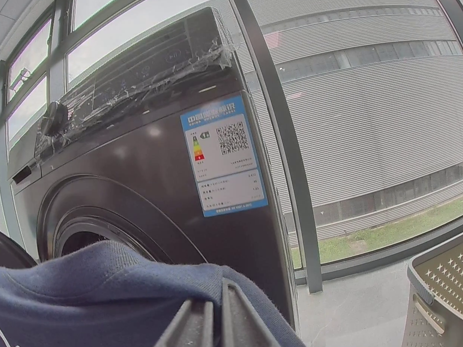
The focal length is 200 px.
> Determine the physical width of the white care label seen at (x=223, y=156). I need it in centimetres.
About 7 centimetres.
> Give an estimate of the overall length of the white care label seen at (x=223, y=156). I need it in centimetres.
Best guess, 11 centimetres.
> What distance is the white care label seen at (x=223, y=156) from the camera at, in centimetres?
Somewhere near 19 centimetres.
